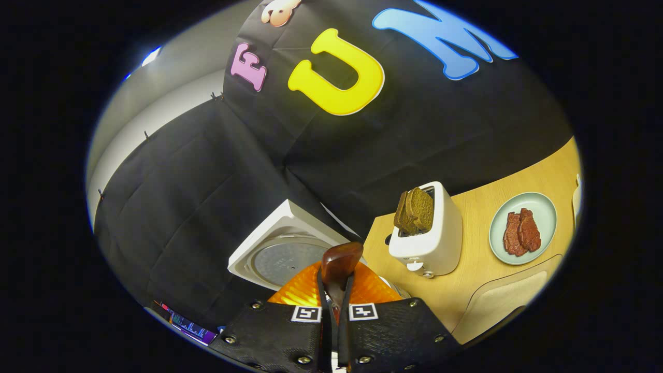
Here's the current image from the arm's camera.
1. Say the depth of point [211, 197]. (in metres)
~0.758 m.
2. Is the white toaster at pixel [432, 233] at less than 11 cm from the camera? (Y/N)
N.
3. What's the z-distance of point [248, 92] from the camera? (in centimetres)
~58.4 cm.
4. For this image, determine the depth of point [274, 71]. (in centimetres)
~45.0 cm.
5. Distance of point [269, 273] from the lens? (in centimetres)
~26.9 cm.
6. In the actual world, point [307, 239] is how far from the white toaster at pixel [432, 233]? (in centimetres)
~22.7 cm.
